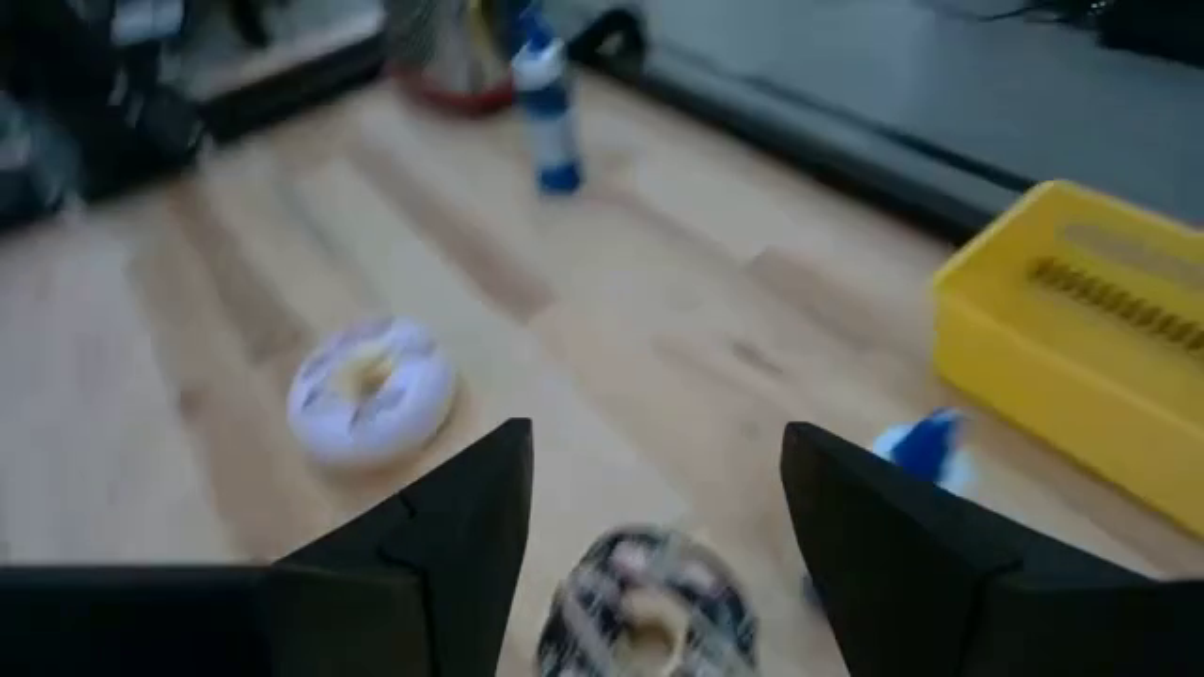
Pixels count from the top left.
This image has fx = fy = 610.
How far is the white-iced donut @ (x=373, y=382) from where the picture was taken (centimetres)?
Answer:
Around 30.1 centimetres
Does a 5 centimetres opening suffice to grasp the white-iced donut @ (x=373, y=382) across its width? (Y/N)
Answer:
N
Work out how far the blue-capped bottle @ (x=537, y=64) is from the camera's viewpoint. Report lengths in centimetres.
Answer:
Around 37.4 centimetres
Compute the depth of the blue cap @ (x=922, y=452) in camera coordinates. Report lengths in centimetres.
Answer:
Around 16.1 centimetres
